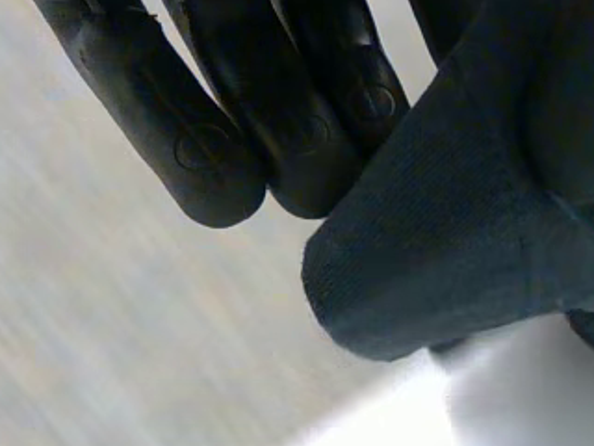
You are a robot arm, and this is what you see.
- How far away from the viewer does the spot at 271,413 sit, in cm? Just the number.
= 63
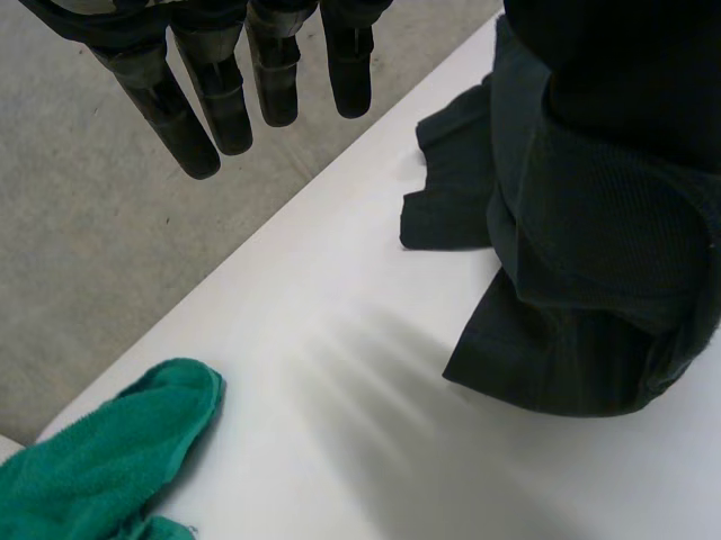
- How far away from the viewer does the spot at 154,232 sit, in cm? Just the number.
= 63
